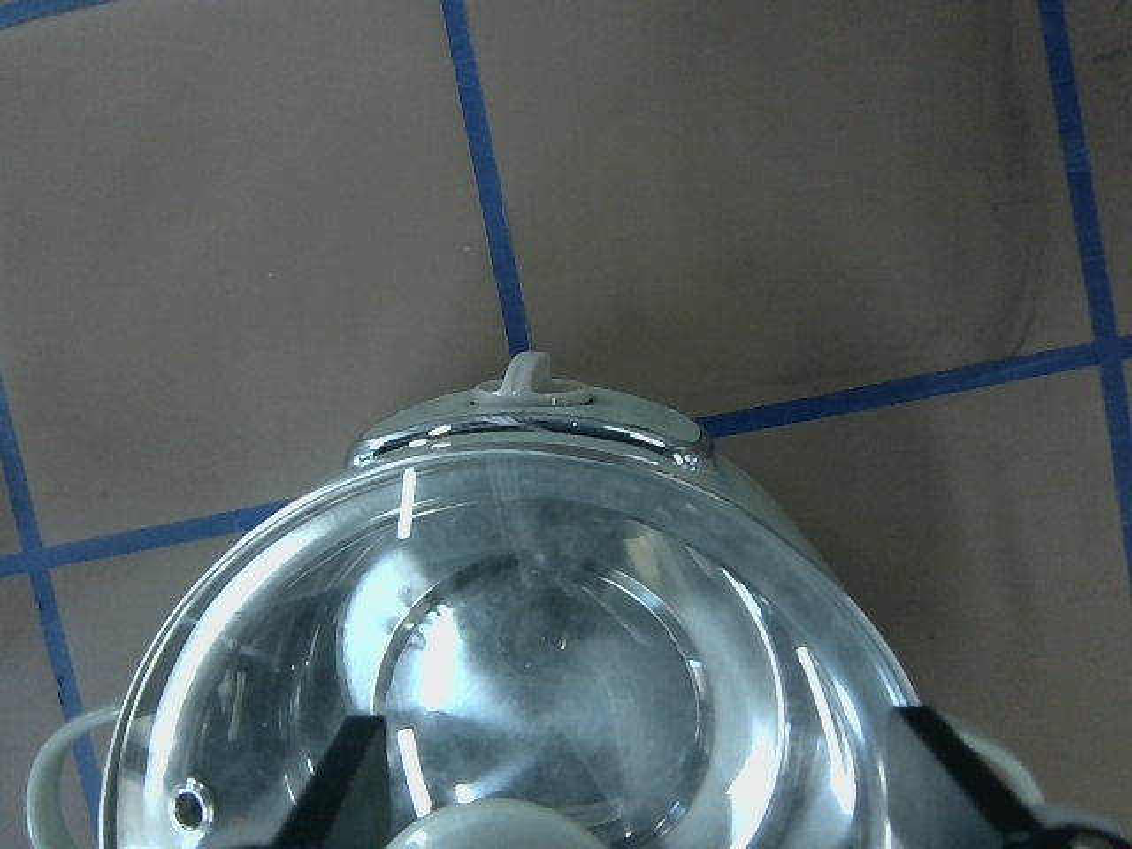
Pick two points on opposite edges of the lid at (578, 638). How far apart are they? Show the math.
Real size ≈ 20.1 cm
Endpoints: (158, 638), (878, 638)
Apparent size = 878 - 158 = 720 px
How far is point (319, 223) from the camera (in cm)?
35.4
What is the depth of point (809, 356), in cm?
34.6
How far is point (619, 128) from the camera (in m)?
0.344
